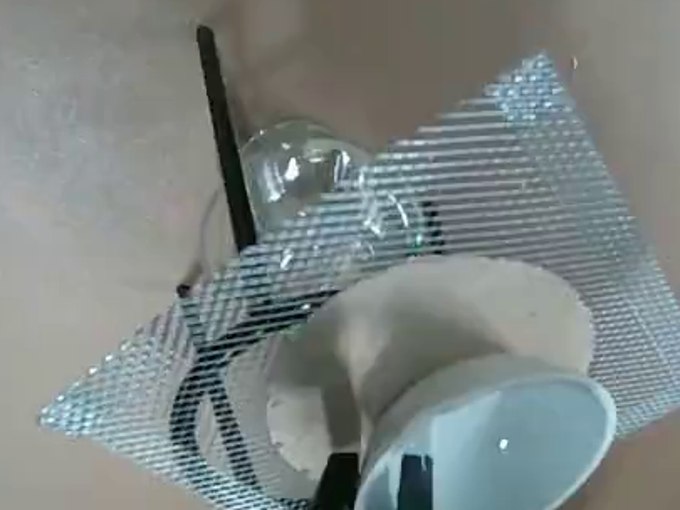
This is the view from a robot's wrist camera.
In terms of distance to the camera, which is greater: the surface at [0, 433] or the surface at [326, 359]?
the surface at [0, 433]

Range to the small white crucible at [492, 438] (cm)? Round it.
roughly 16cm

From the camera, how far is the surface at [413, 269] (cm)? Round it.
roughly 14cm

